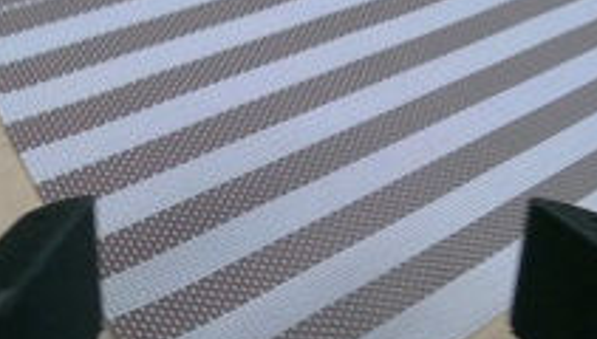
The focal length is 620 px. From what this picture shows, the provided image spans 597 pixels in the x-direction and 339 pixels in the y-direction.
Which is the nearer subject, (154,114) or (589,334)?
(589,334)

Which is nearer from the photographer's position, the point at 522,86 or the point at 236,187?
the point at 236,187

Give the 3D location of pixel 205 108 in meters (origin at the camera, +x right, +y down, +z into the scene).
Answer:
(-0.030, -0.019, 0.192)

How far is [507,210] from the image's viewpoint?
0.639 ft

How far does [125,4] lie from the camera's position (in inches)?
8.31

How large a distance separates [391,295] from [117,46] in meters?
0.117

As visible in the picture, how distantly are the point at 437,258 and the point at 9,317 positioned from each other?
0.135 metres

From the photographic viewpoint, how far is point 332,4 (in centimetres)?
23.4

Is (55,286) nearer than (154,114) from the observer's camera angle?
Yes

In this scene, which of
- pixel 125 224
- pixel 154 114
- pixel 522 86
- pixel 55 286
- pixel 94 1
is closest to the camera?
pixel 55 286

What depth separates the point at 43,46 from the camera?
193mm

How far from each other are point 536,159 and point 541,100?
2.9 cm

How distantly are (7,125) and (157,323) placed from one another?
0.075 metres

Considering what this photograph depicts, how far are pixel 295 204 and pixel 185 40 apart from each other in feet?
0.233

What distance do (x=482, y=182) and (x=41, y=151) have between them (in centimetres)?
13.5

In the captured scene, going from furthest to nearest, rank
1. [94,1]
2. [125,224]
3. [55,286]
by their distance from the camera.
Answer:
1. [94,1]
2. [125,224]
3. [55,286]

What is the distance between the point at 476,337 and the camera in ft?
0.547

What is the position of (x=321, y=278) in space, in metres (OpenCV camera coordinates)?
(0.006, 0.030, 0.167)

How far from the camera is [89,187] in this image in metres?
0.167

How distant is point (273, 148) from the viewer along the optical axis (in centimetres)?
18.8

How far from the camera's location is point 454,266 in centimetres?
17.8

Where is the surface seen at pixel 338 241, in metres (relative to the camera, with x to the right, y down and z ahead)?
(0.011, 0.021, 0.174)

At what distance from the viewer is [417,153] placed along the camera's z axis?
7.86 inches
